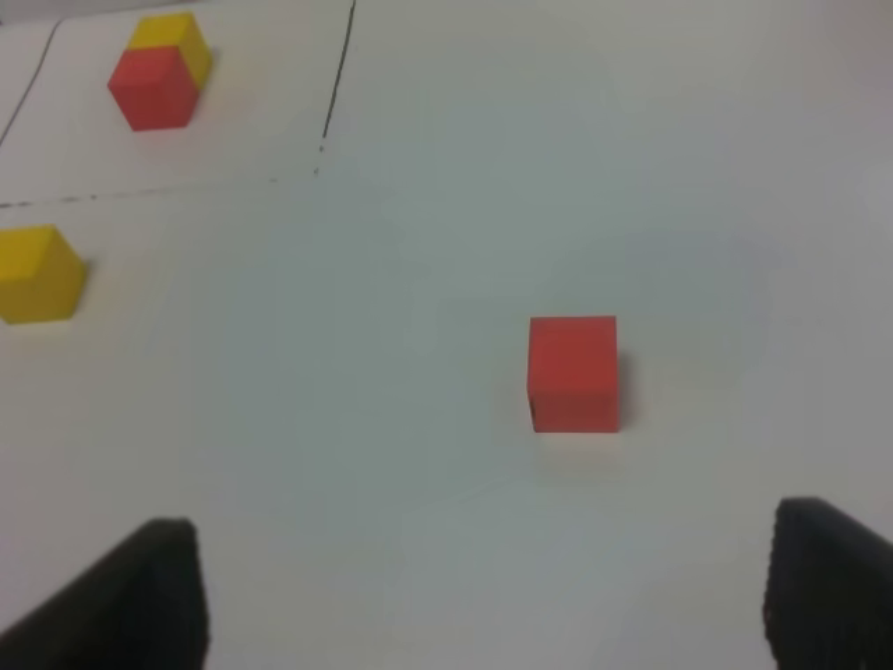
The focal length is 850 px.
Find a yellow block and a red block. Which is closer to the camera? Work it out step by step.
Yellow block: at (42, 272), depth ~ 47.8 cm
Red block: at (572, 356), depth ~ 38.1 cm
Compare the depths: 38.1 < 47.8
Closer to the camera: red block
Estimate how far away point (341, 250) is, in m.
0.500
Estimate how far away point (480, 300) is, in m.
0.460
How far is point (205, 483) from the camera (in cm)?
41.3
